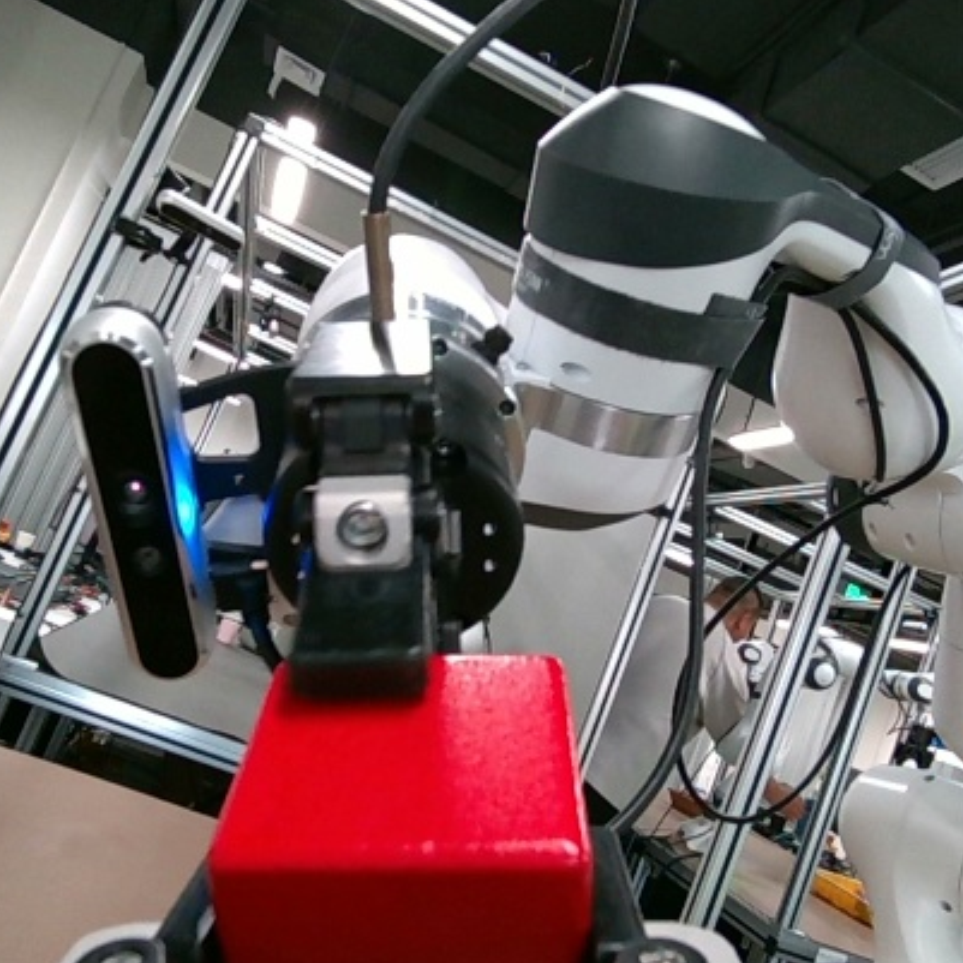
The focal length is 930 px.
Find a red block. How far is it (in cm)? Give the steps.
Position in the image: (404, 863)
Opposite edges: (212, 872), (589, 872)
Size in pixels = 589 - 212 = 377 px
True size ~ 4.8 cm
Depth = focal length * true size / size in pixels = 930 * 4.8 / 377 = 11.8 cm
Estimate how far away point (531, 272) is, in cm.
40.7
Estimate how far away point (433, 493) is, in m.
0.167
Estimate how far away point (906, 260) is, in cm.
53.8
